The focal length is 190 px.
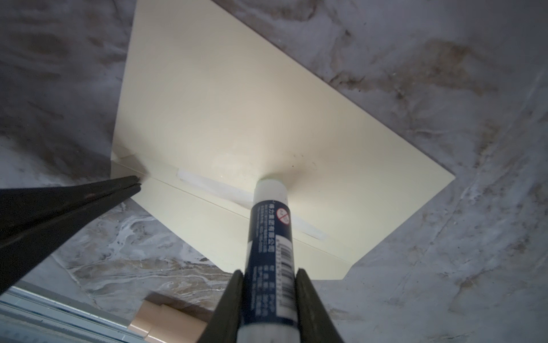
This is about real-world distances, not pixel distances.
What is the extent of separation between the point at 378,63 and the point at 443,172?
95mm

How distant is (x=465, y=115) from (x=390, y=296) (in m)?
0.196

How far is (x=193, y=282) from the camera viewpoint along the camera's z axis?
201 millimetres

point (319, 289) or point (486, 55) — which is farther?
point (319, 289)

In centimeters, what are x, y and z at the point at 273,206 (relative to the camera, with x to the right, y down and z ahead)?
(0.2, 1.9, 11.0)

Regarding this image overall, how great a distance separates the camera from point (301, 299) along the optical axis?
74mm

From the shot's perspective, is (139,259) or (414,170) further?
(139,259)

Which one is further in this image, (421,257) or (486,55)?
(421,257)

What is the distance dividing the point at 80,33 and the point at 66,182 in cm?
10.0

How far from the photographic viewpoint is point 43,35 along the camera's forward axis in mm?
98

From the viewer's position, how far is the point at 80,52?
0.333 ft

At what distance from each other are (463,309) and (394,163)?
9.65 inches

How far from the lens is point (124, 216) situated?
0.515 feet

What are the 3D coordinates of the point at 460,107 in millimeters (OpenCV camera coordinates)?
(117, -36, 118)

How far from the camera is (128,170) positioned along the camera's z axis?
136 mm

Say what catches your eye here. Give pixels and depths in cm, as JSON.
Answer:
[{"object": "white strip", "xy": [213, 185], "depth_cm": 14.3}, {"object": "dark blue glue stick", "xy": [268, 237], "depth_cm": 9.5}]

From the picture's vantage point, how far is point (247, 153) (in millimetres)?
131

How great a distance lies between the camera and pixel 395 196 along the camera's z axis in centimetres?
15.0
